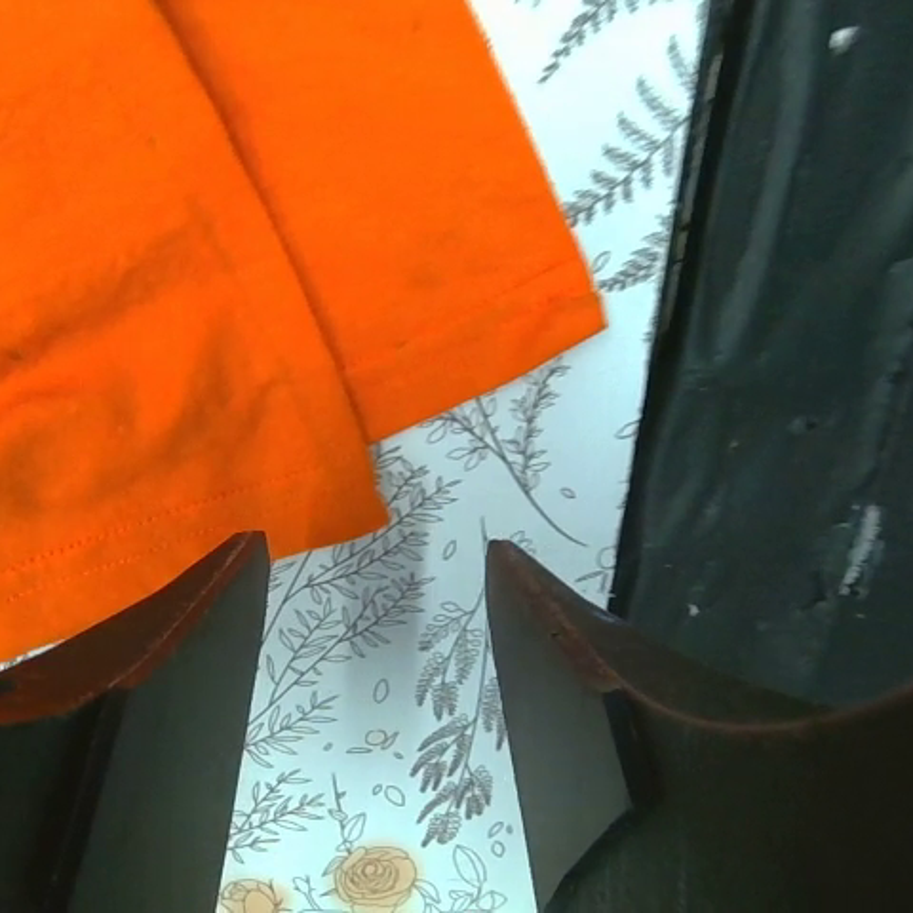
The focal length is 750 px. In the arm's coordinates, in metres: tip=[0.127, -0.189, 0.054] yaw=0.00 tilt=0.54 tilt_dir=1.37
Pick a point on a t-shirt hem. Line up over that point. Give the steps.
T-shirt hem: at (153, 546)
Going straight down, the gripper lands at: (358, 488)
Error right in the image ≈ -0.050 m
Error up in the image ≈ -0.014 m
Image right, in the arm's axes = (cos(yaw), sin(yaw)) = (cos(0.00), sin(0.00)) = (1.000, 0.000)
Image up, in the arm's axes = (-sin(yaw), cos(yaw)) = (0.000, 1.000)
Move = error right · image right + error up · image up = -0.050 · (1.000, 0.000) + (-0.014) · (0.000, 1.000) = (-0.050, -0.014) m
Goal = tip + move = (0.127, -0.189) + (-0.050, -0.014) = (0.077, -0.203) m
Length of the move = √((-0.050)² + (-0.014)²) = 0.052 m
Lined up before moving (within 0.02 m)? 0.052 ≥ 0.02, so no
